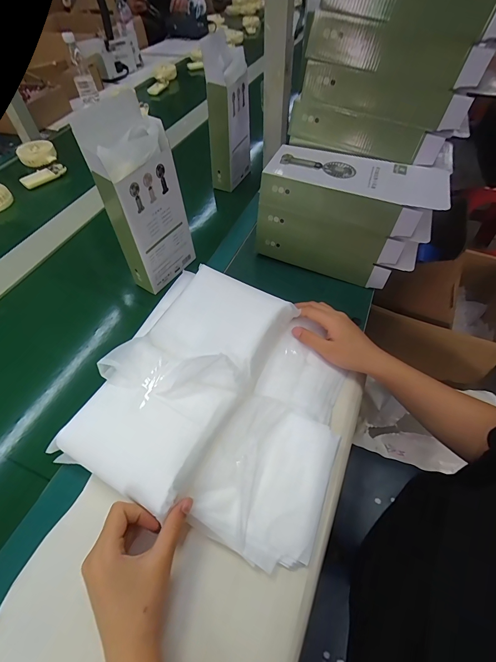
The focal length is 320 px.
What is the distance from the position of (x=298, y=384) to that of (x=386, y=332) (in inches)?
24.96

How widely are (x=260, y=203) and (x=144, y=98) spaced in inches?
38.01

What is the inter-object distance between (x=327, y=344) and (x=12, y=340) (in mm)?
510

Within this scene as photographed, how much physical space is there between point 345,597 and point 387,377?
30.6cm

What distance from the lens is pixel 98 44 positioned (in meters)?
1.124

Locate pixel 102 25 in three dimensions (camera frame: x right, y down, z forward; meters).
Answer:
(-0.520, -1.093, 1.135)

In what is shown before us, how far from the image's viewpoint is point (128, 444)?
1.043 feet

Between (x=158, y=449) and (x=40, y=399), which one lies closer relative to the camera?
(x=158, y=449)

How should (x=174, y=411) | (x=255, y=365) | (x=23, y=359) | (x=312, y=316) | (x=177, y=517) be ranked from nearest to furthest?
(x=177, y=517)
(x=174, y=411)
(x=255, y=365)
(x=312, y=316)
(x=23, y=359)

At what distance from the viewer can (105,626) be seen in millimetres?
249

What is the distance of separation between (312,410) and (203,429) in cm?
13.7

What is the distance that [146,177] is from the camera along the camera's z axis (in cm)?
42.2

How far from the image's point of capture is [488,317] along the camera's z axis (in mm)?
1038

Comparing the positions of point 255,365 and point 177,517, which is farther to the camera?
point 255,365

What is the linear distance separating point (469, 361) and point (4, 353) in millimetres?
1084

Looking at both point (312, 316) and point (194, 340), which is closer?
point (194, 340)

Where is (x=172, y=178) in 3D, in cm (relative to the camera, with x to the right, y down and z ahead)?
(-11.0, -22.2, 46.2)

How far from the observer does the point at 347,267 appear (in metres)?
0.519

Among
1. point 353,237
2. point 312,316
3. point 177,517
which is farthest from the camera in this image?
point 353,237

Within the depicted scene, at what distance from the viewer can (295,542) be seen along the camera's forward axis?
313 millimetres

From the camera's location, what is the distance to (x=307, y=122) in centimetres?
49.7

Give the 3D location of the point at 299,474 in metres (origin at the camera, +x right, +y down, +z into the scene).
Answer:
(0.055, 0.154, 0.342)

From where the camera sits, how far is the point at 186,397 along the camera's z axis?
0.335 m
